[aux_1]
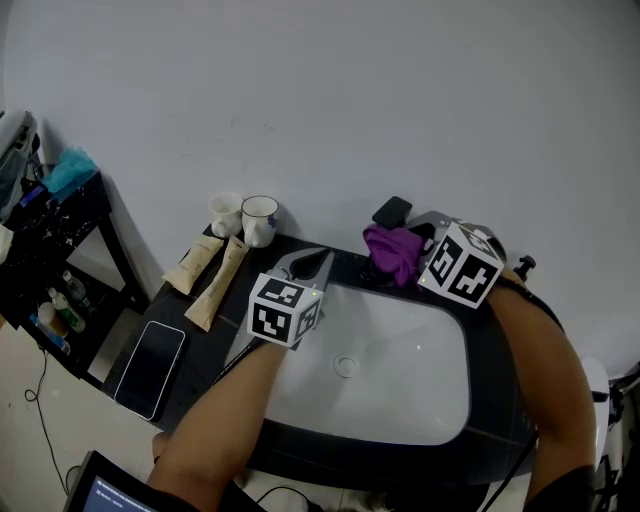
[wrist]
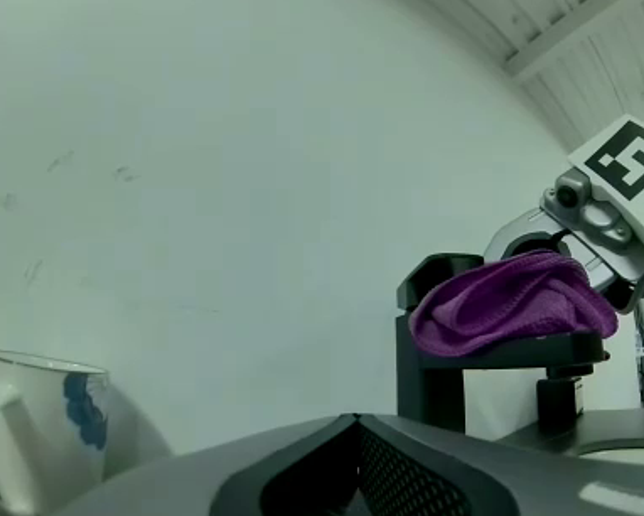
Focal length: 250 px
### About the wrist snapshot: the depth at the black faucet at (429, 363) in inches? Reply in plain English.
It's roughly 6.3 inches from the lens.

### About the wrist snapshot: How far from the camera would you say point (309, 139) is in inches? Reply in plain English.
Close to 11.8 inches.

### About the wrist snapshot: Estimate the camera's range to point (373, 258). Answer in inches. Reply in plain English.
Approximately 10.7 inches.

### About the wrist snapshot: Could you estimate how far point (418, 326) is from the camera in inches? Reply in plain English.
5.8 inches.

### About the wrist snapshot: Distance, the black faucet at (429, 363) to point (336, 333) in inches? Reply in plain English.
Somewhere around 3.6 inches.

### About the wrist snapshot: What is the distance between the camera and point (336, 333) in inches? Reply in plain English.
Maybe 8.9 inches.

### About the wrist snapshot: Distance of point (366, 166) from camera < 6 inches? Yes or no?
no

